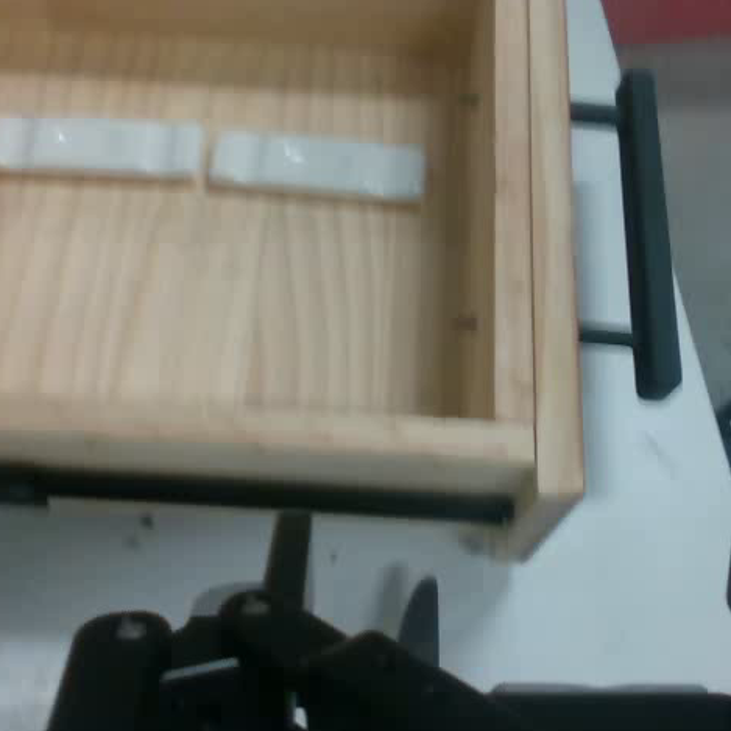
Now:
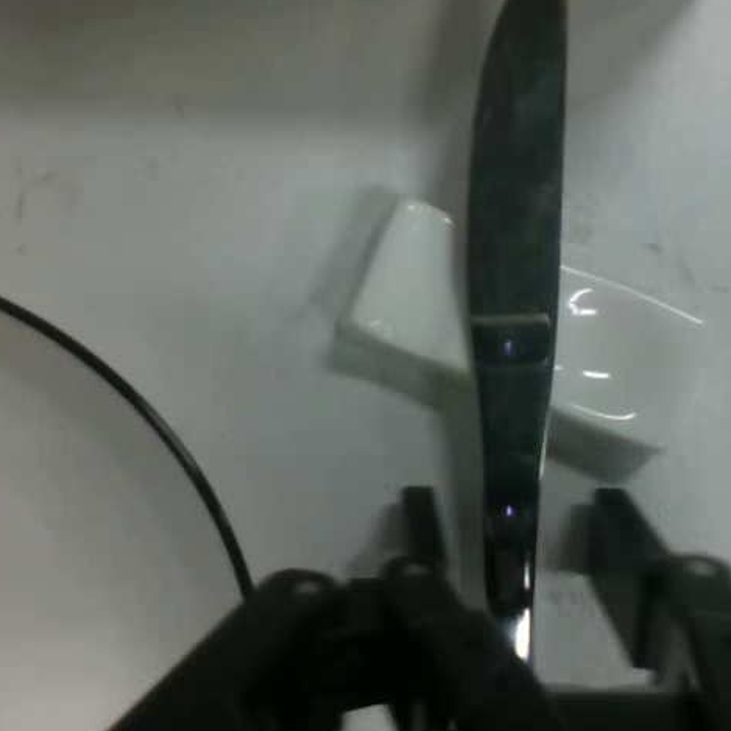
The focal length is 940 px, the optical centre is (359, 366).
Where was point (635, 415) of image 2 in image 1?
out of view
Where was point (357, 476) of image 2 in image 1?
out of view
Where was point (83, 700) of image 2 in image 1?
out of view
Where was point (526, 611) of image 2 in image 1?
out of view
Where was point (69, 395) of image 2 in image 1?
out of view
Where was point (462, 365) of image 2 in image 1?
out of view
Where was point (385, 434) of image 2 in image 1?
out of view
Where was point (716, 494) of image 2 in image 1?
out of view
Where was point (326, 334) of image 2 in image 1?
out of view
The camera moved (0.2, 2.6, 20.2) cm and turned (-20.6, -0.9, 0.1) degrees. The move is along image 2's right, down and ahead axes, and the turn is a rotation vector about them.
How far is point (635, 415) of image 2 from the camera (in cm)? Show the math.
Match in image 1: out of view, so can't triangulate
Depth by eye ≈ 19.0 cm
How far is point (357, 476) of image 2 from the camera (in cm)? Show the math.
Match in image 1: out of view, so can't triangulate
Depth by eye ≈ 20.1 cm
